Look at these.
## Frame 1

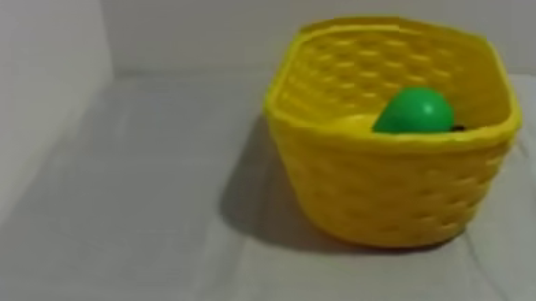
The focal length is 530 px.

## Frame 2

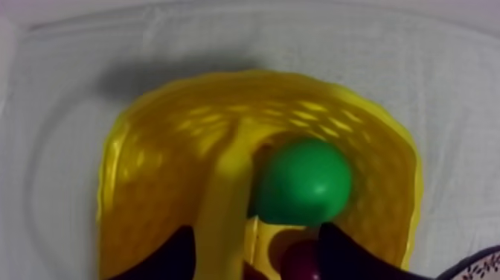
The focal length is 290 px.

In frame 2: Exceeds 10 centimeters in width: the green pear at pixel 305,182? No
